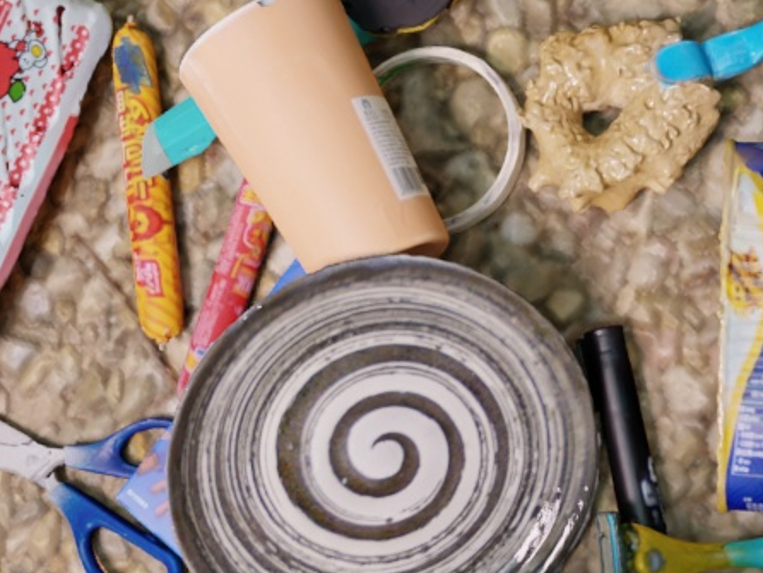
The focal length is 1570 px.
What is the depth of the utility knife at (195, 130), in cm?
73.2
